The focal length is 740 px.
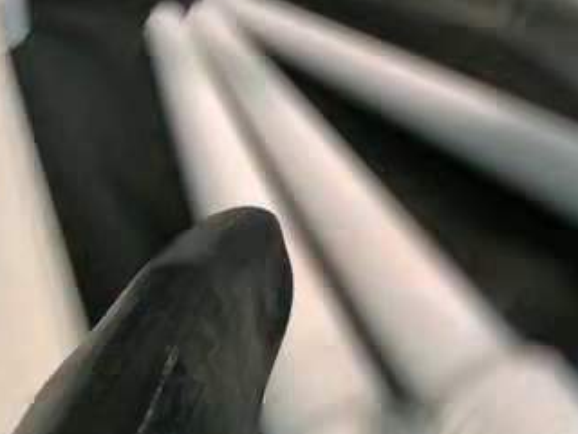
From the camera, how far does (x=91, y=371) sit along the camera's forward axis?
6.6 centimetres

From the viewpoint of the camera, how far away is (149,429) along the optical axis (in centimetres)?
6.2

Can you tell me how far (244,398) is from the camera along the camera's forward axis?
0.083 metres

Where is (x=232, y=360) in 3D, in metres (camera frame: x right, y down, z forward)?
(-0.005, 0.014, 0.077)

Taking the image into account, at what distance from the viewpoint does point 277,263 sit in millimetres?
98

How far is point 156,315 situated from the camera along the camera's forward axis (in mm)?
71

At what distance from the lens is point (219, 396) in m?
0.074

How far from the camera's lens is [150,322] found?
2.74 inches

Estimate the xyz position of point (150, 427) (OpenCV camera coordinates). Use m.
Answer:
(-0.011, 0.017, 0.063)

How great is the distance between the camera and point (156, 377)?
2.54 inches

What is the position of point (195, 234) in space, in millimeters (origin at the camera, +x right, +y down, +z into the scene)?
(-11, 2, 92)

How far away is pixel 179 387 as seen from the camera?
2.61 inches
